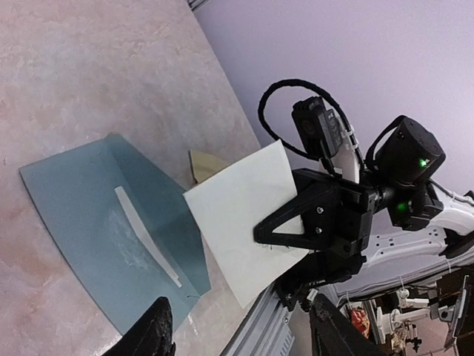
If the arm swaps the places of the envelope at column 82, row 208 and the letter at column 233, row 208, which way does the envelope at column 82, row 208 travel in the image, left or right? Right
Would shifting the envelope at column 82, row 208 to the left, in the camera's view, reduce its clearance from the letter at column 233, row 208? No
